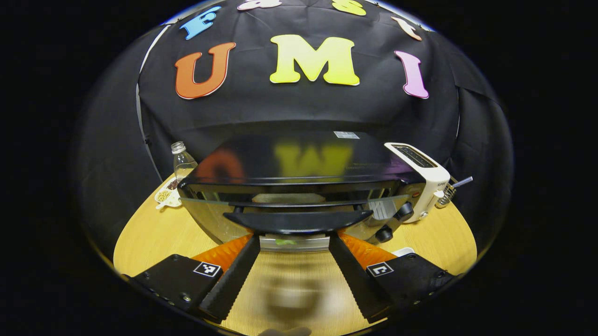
Can you tell me which is farther away, the spot at pixel (277, 271) or the spot at pixel (259, 179)?
spot at pixel (277, 271)
I need to know: is the spot at pixel (255, 272) over 10 cm from the camera?
Yes.
Compare the depth of the spot at pixel (411, 217) and the spot at pixel (356, 190). Which is farther?
spot at pixel (411, 217)
At what distance from the camera does the spot at pixel (177, 218) appear, in centimeters? Leave out the unit.
27.8
Estimate the camera's range to the spot at pixel (316, 228). [centimeters] Leave out the unit.
10.6
How far apart, point to point, are the spot at pixel (177, 218) and the spot at pixel (259, 179), in centimeters? Leave out the unit.
34.4
Measure the straight-line distance from the spot at pixel (255, 272) to the spot at pixel (277, 271). [centimeters] Leave out the unit.
4.0
